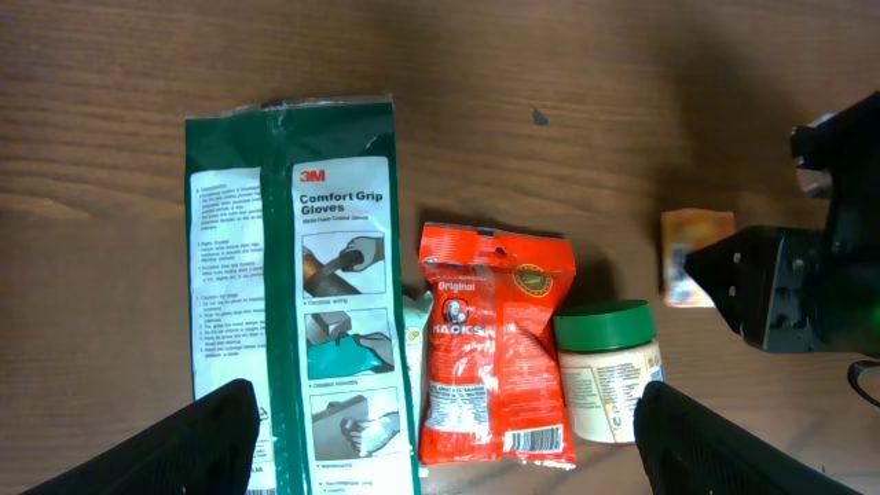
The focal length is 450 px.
Forward gap along the gripper's pointing direction between gripper tips and the jar at pixel <605, 374>?
(A) 6 inches
(B) 23 inches
(C) 11 inches
(A)

hmm, the jar at pixel <605, 374>... left of my hand or right?
(A) left
(B) right
(B)

